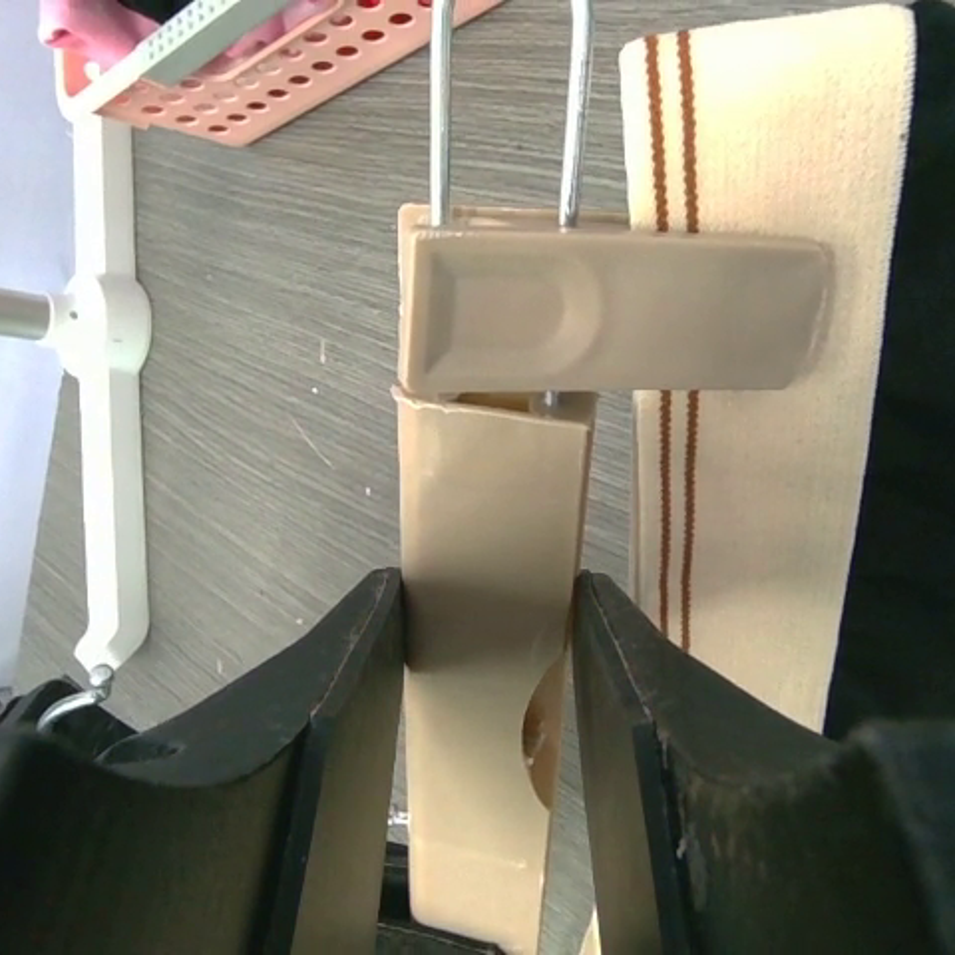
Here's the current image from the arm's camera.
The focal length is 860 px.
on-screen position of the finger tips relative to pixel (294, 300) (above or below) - Below
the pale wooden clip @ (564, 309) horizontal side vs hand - Right
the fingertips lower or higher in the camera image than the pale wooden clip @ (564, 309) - Lower
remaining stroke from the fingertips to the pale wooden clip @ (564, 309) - 12 mm
